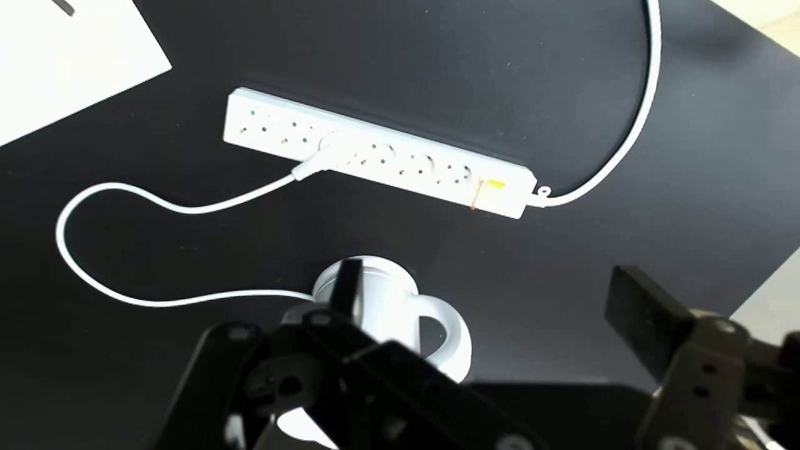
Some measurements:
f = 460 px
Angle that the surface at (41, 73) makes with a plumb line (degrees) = 89°
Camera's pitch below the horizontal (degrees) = 63°
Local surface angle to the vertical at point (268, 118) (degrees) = 89°
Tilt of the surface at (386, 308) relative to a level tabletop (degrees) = 88°
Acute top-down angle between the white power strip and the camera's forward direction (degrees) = 71°
